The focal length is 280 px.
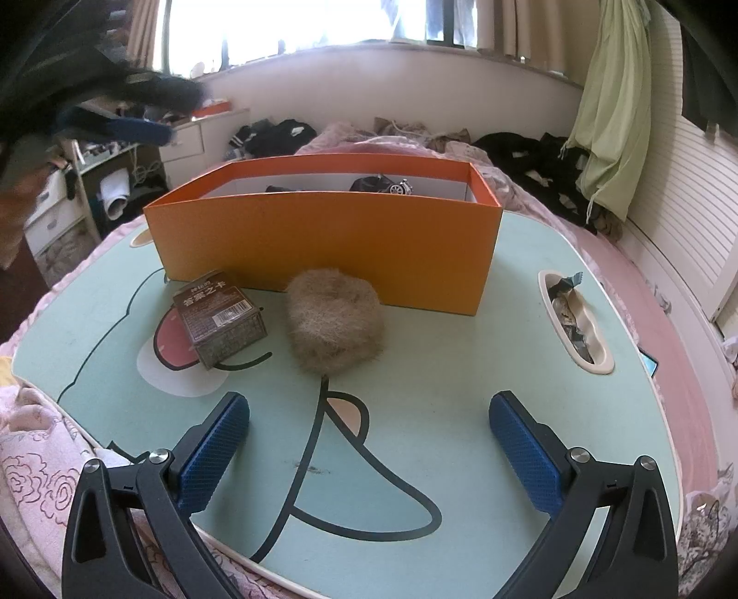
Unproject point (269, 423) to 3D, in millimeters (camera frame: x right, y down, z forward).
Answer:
(-42, 46, 109)

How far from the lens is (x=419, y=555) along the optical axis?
0.069 meters

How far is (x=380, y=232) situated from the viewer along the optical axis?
0.448 feet

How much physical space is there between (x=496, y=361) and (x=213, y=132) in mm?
1596

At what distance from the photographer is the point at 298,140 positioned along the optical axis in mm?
1144

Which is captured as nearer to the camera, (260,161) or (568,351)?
(568,351)

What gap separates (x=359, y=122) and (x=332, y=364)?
1429mm

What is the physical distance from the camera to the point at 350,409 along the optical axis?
116mm

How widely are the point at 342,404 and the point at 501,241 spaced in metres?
0.210

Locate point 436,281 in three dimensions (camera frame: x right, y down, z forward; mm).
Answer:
(37, -17, 149)

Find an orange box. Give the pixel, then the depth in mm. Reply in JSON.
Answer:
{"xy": [323, 240], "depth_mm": 145}

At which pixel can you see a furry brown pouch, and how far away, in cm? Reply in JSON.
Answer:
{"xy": [335, 320], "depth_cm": 12.0}

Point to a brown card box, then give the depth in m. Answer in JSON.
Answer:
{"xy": [219, 318], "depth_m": 0.132}

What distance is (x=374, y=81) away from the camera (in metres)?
1.018

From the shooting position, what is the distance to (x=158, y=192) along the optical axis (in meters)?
1.246

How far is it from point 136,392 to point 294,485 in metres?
0.106

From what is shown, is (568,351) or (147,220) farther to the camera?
(147,220)

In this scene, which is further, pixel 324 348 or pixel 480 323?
pixel 480 323

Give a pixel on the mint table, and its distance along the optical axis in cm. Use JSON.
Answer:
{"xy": [438, 369], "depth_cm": 13.1}

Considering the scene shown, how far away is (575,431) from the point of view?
9.9 centimetres

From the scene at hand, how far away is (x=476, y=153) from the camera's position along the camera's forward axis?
93.1 cm
